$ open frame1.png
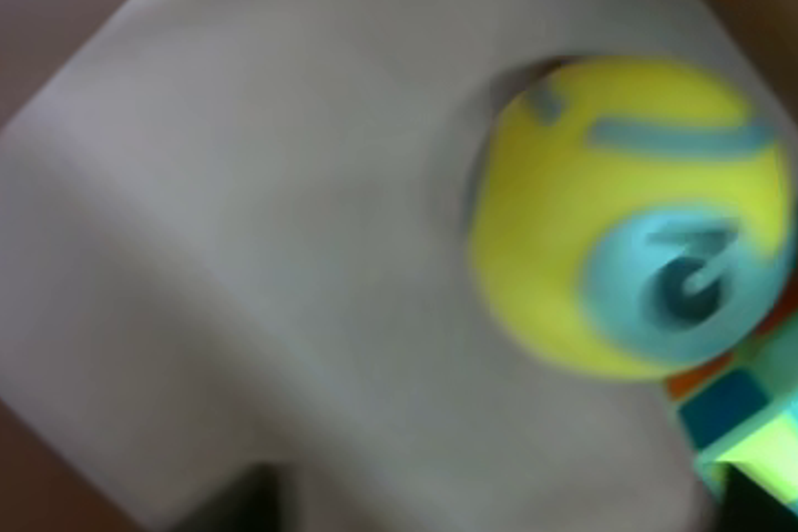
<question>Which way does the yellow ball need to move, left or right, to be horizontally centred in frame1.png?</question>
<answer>left</answer>
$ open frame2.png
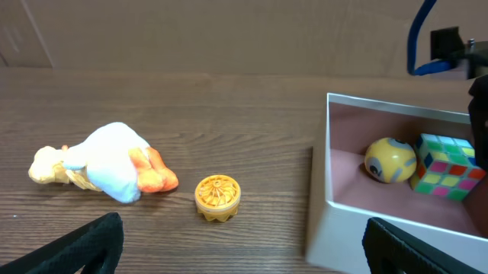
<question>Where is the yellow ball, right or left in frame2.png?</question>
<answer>right</answer>
